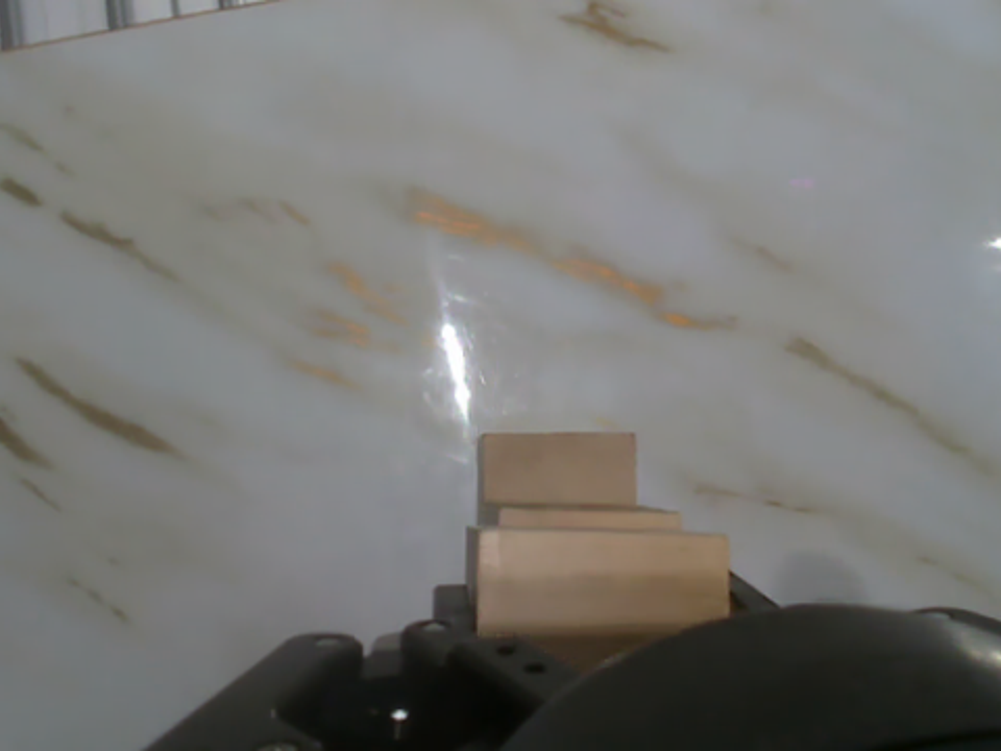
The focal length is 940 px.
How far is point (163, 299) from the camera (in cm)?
35.9
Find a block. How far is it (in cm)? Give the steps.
Pixel: (545, 468)
Endpoints: (480, 469), (635, 469)
Apparent size = 635 - 480 = 155 px
Physical size ≈ 4.8 cm
Depth = focal length × physical size / apparent size = 940 × 4.8 / 155 = 29.1 cm
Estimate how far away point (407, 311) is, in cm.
35.4
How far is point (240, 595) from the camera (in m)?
0.344
